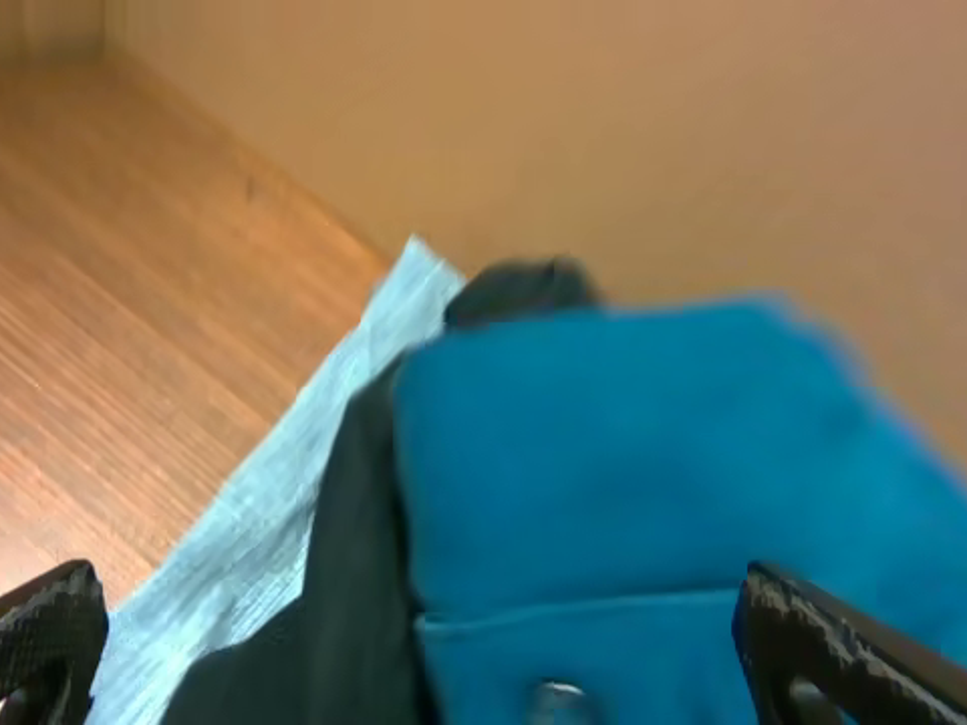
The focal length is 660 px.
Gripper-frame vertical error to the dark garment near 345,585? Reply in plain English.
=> Shift 5.0 cm down.
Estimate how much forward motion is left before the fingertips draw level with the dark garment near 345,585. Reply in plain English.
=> Something like 5.2 cm.
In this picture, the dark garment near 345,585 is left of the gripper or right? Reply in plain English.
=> Left, as far as I can tell.
